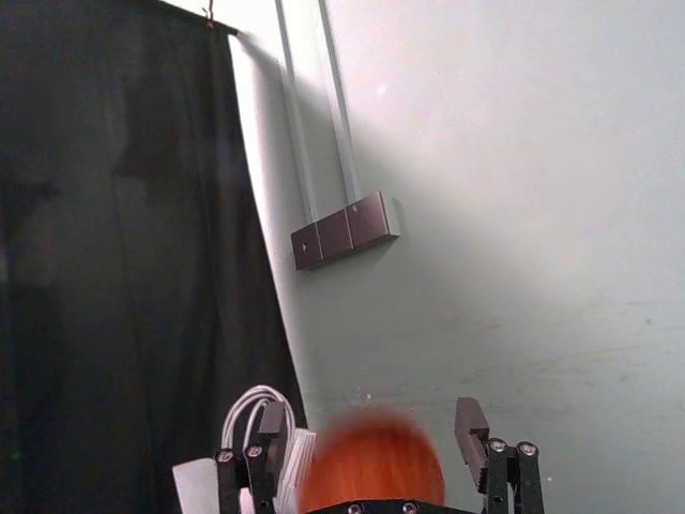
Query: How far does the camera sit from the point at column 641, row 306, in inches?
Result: Somewhere near 22 in.
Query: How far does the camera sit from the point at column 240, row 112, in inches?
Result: Somewhere near 44 in.
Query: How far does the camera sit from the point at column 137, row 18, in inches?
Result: Somewhere near 39 in.
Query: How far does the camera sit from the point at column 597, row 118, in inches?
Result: Somewhere near 23 in.
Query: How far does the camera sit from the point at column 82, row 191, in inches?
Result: Somewhere near 32 in.
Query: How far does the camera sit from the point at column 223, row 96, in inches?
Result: Somewhere near 43 in.
